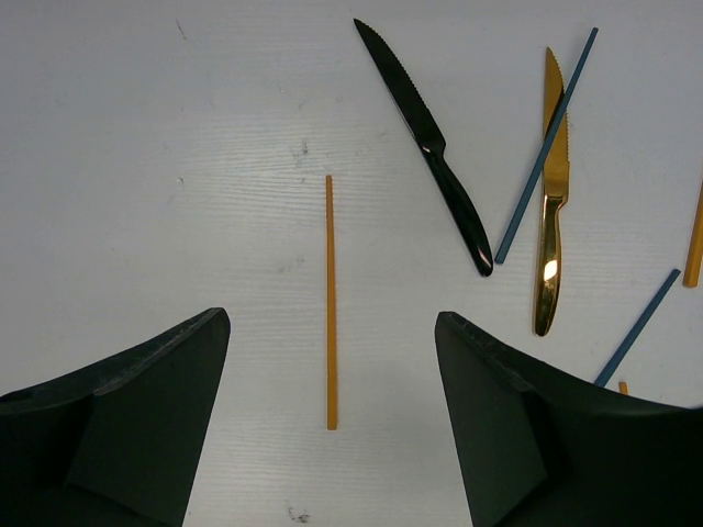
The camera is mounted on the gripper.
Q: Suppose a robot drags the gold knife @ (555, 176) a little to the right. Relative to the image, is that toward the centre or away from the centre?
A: away from the centre
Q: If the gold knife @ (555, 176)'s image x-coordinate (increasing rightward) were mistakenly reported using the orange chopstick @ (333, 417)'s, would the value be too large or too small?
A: too small
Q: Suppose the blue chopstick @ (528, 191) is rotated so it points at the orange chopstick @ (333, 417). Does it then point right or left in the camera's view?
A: left
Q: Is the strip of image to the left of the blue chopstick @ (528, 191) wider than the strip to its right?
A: yes
